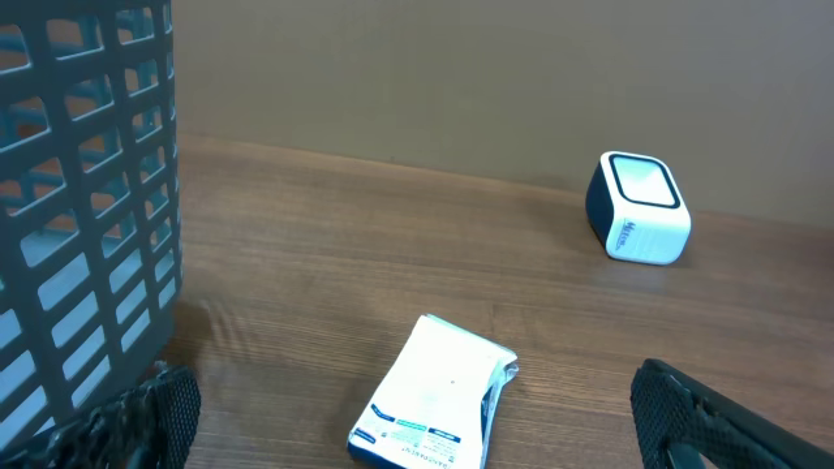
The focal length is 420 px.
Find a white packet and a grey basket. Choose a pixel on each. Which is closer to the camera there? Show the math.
White packet: pixel (424, 425), depth: about 25.0 cm
Grey basket: pixel (91, 248), depth: about 18.8 cm
Compare the depths: 18.8 < 25.0
Closer: grey basket
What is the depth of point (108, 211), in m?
0.194
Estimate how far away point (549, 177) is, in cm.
61.8
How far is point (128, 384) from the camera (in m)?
0.253
